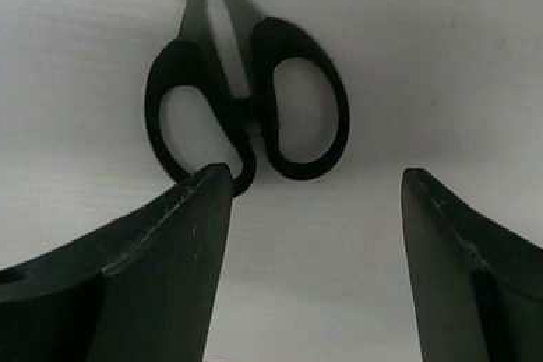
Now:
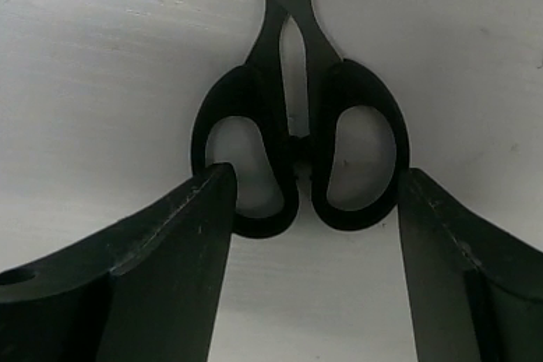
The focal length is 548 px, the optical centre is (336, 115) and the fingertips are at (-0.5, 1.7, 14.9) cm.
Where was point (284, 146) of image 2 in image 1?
[231, 109]
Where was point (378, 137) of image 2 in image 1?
[315, 86]
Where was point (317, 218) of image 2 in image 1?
[272, 173]
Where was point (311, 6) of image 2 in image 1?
out of view
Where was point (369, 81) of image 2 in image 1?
[295, 35]
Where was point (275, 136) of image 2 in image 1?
[222, 102]
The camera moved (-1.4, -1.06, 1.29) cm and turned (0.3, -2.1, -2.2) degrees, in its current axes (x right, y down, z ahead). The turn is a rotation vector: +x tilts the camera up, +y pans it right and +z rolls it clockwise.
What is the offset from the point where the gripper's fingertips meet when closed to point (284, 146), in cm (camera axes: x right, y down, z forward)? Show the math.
Match in image 1: (231, 109)
Lens distortion: small
Corrected for the turn = (231, 109) rotated by (-0.3, 2.1, 2.2) degrees = (252, 108)
Parallax in y = 108 − 146 = -38 px
Pixels from centre = 108 − 115 = -7 px
Depth = (focal length × move down − pixels from centre × move ahead) ÷ parallax = (548 × (-1.06) − (-7) × 1.29) ÷ (-38) = (-580.88 − (-9.03)) ÷ (-38) = -571.85 ÷ (-38) = 15.0 cm
Right of the camera = (x − centre x) × depth ÷ focal length = (284 − 336) × 15.0 ÷ 548 = -1.4 cm
Down from the camera = (y − centre y) × depth ÷ focal length = (146 − 115) × 15.0 ÷ 548 = 0.8 cm
Offset = (right, down, depth) − fingertips = (-1.4, 0.8, 15.0) − (-0.5, 1.7, 14.9) = (-0.9, -0.9, 0.1) cm
Between the fingers? maybe
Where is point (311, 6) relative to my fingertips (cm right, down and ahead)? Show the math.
Match in image 1: out of view, so can't triangulate
Depth ≈ 13.3 cm
Right of the camera = (x − centre x) × depth ÷ focal length = (311 − 336) × 13.3 ÷ 548 = -0.6 cm
Down from the camera = (y − centre y) × depth ÷ focal length = (6 − 115) × 13.3 ÷ 548 = -2.6 cm
Offset = (right, down, depth) − fingertips = (-0.6, -2.6, 13.3) − (-0.5, 1.7, 14.9) = (-0.1, -4.3, -1.6) cm
Between the fingers? no
